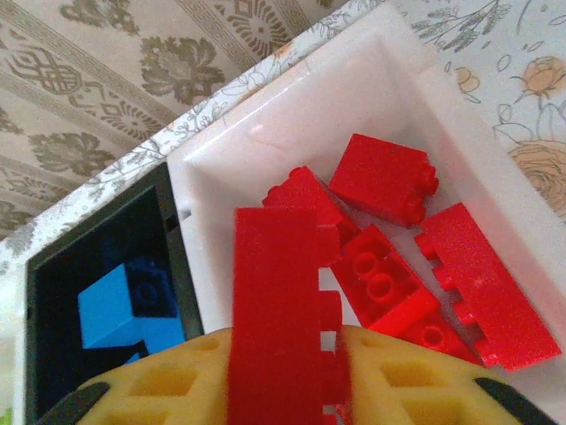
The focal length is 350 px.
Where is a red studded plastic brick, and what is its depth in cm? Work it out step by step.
Location: (303, 189)
Opposite edges: (281, 184), (352, 220)
Apparent size = √((352 - 281)² + (220 - 184)²) = 80 px
Actual size ≈ 4.1 cm
Depth = focal length × actual size / apparent size = 350 × 4.1 / 80 = 17.9 cm
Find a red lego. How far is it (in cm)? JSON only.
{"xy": [517, 341], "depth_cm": 12.4}
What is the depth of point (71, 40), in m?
0.234
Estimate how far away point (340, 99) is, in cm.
15.8
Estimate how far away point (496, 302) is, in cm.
13.0
